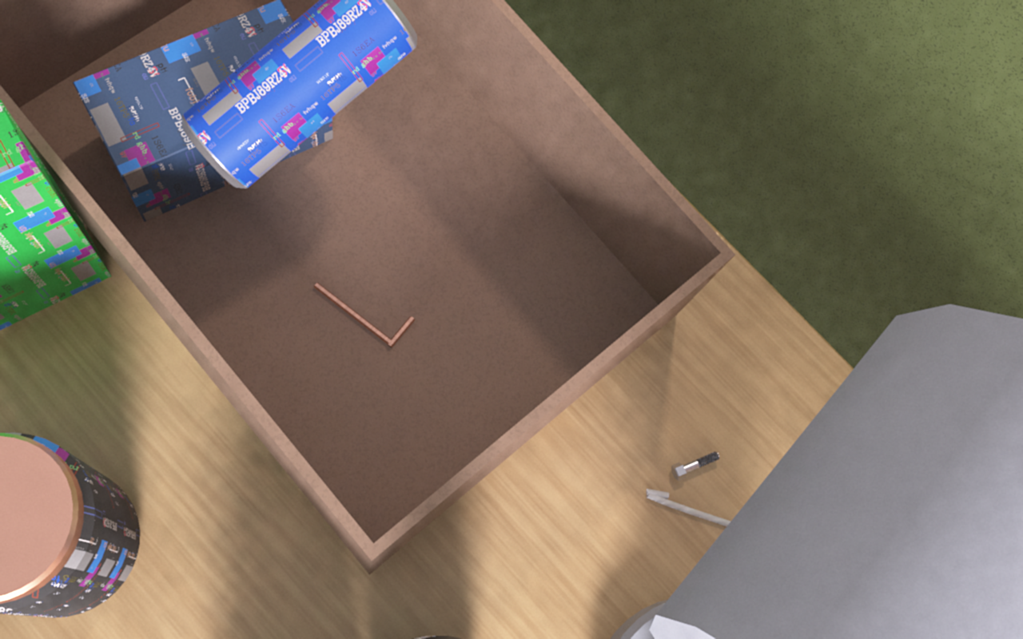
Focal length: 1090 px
Between the can at 296,85 and the hex key at 363,320, the more distant from the lens is the hex key.
Looking at the bolt at 692,466 and the spot at pixel 798,259, the one further back is the spot at pixel 798,259.
The distance separating the hex key at 363,320 and the can at 296,85 is roughly 163 millimetres.
In camera coordinates, the spot at pixel 279,272 has a depth of 695 millimetres.
The estimated depth of the spot at pixel 91,280 from the camera is 672 millimetres.
The spot at pixel 487,134 sits 742 millimetres from the camera.
The scene depth at the spot at pixel 628,343 is 589 millimetres.
